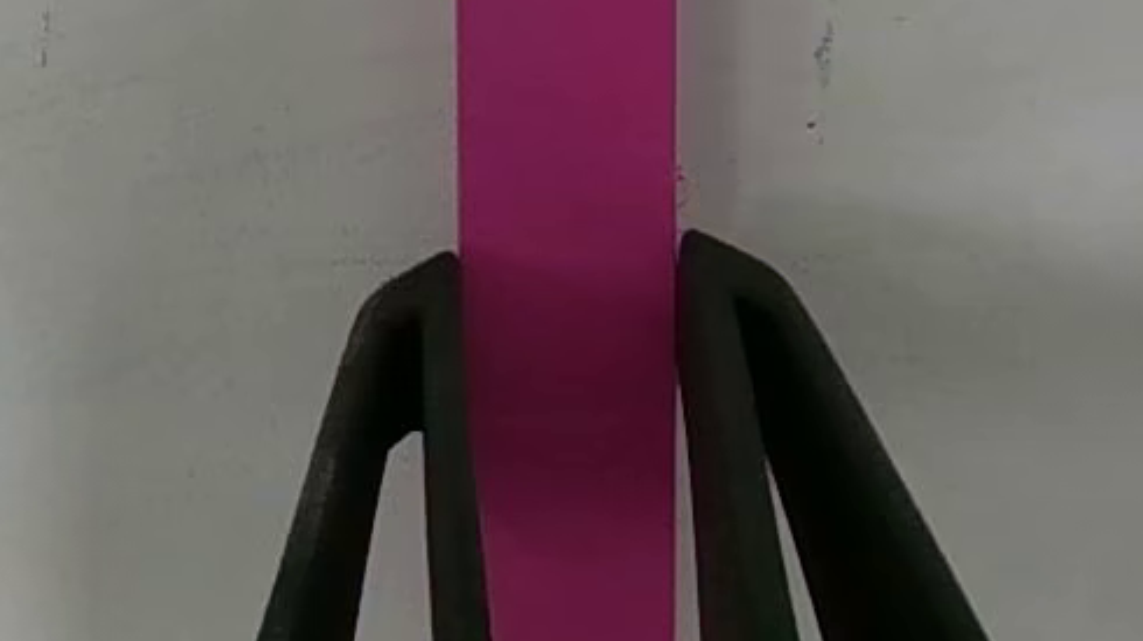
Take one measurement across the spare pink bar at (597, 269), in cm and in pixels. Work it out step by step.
Actual span ≈ 1.7 cm
Edge pixels: (460, 270), (675, 269)
Apparent span = √((675 - 460)² + (270 - 269)²) = 215 px
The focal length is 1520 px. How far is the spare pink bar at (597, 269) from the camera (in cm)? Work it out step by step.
Depth = focal length · actual span / apparent span = 1520 · 1.7 / 215 = 12.0 cm
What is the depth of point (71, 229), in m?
0.13
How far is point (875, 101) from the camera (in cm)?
13.0
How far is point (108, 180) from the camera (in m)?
0.13
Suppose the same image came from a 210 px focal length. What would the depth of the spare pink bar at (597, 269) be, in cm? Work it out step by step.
Depth = focal length · actual span / apparent span = 210 · 1.7 / 215 = 1.7 cm
